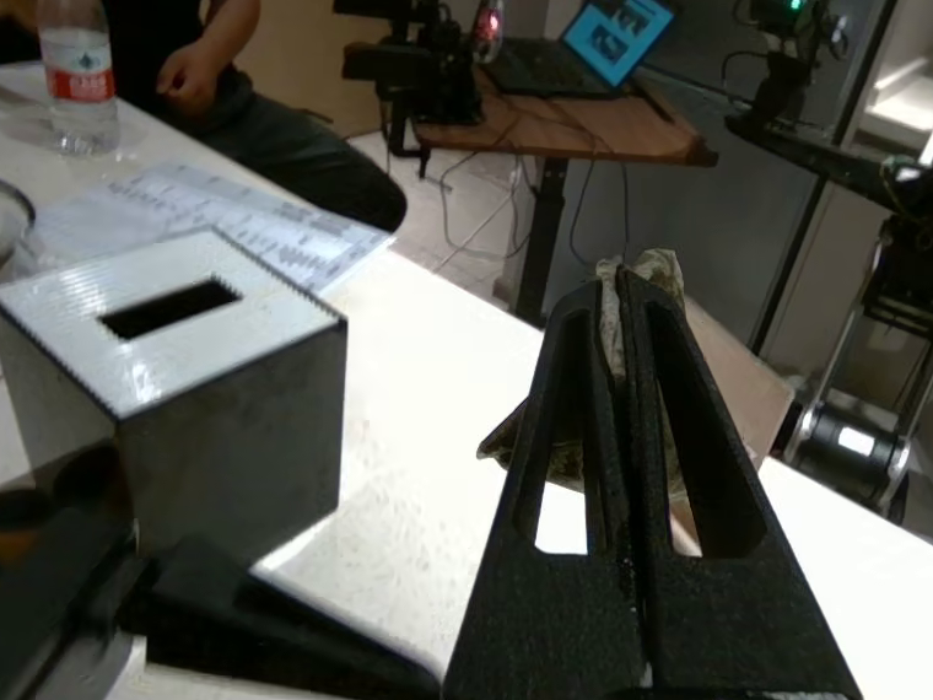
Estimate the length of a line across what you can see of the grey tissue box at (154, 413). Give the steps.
Real span ~ 19.4 cm
Edge pixels: (25, 448), (345, 363)
Span in pixels = sqrt((345 - 25)**2 + (448 - 363)**2) = 331 px
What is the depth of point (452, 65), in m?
1.22
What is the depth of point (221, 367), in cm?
40.7
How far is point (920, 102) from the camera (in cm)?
159.2
